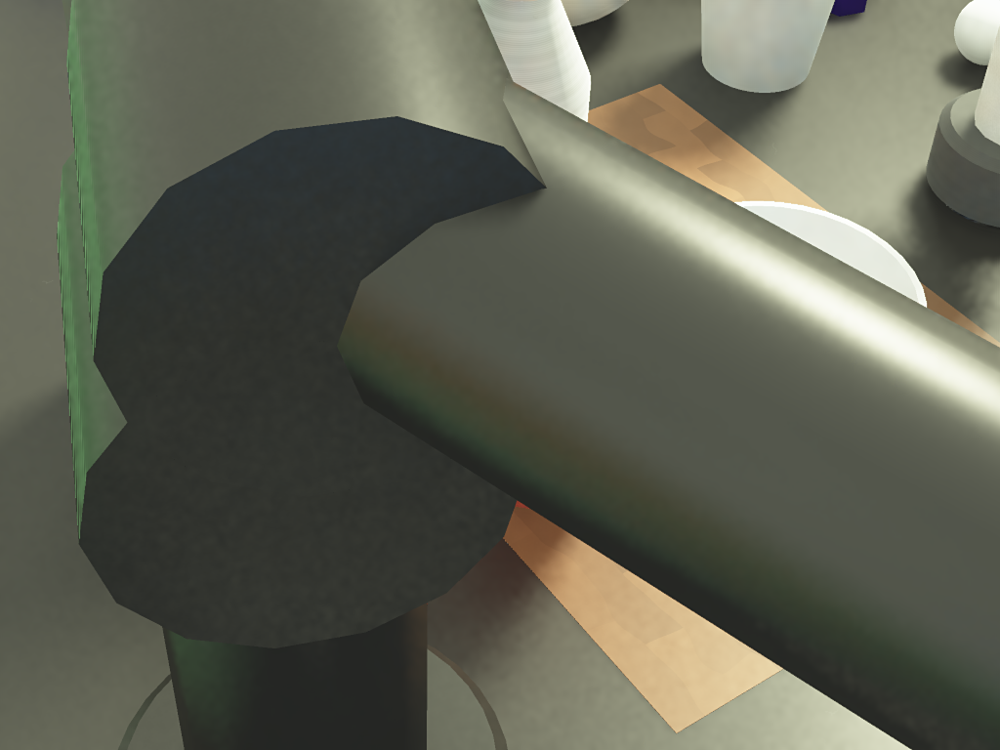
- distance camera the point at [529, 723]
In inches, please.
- Depth: 20.3in.
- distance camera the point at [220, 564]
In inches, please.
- Depth: 12.6in.
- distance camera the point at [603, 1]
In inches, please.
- Depth: 30.8in.
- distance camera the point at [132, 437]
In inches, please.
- Depth: 11.4in.
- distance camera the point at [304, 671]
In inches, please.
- Depth: 14.7in.
